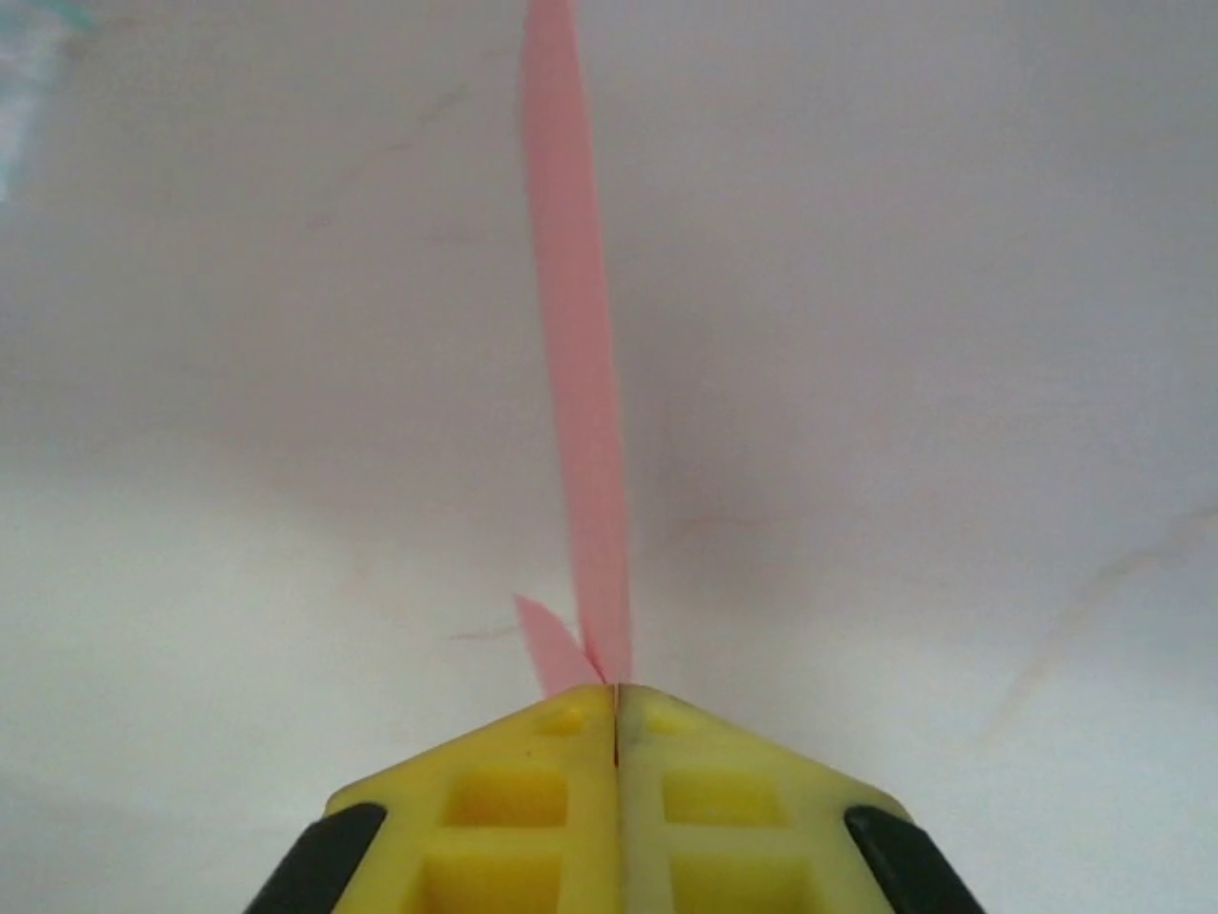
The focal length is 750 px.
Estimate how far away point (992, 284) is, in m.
0.222
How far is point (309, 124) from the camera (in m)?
0.263
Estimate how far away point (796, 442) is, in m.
0.227
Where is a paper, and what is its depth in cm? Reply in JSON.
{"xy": [556, 128], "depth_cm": 24.8}
